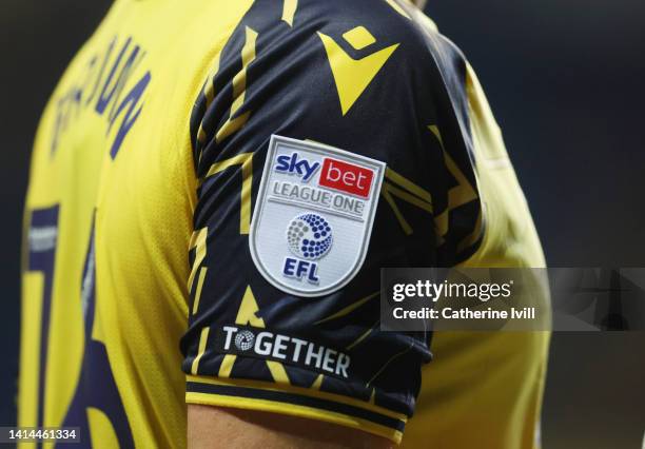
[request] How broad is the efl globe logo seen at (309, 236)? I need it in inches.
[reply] That'd be about 1.0 inches.
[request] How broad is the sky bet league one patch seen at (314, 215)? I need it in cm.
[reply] About 6.3 centimeters, judging by the image.
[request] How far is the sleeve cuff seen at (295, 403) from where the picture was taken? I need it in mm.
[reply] 676 millimeters, roughly.
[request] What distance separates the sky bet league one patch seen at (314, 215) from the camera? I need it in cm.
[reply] The camera is 69.2 centimeters from the sky bet league one patch seen at (314, 215).
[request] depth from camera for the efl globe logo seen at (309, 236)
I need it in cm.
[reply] It's 68.9 centimeters away.
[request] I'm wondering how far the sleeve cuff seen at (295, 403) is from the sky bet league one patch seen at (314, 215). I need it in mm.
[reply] Somewhere around 100 millimeters.
